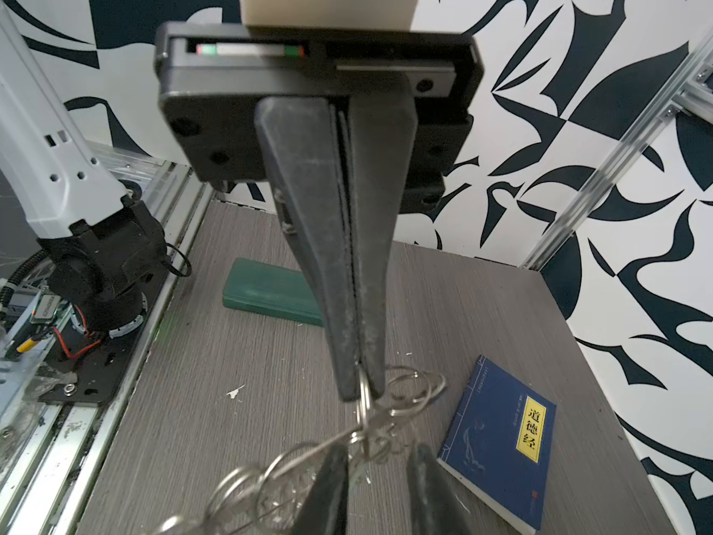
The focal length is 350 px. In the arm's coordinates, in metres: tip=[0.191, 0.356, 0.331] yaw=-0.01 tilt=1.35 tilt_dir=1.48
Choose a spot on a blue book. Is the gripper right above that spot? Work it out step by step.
Blue book: pixel (496, 446)
Where the gripper would land: below the picture
Gap right in the picture ≈ 0.271 m
Gap up in the picture ≈ 0.163 m
Picture right, in the arm's axes = (cos(yaw), sin(yaw)) = (cos(-0.01), sin(-0.01)) = (1.000, -0.010)
Picture up, in the arm's axes = (-sin(yaw), cos(yaw)) = (0.010, 1.000)
Move = gap right × picture right + gap up × picture up = 0.271 × (1.000, -0.010) + 0.163 × (0.010, 1.000) = (0.273, 0.160) m
Goal = tip + move = (0.191, 0.356) + (0.273, 0.160) = (0.464, 0.516) m
Length of the move = √(0.273² + 0.160²) = 0.316 m
Lined up (within 0.02 m)? 0.316 ≥ 0.02, so no
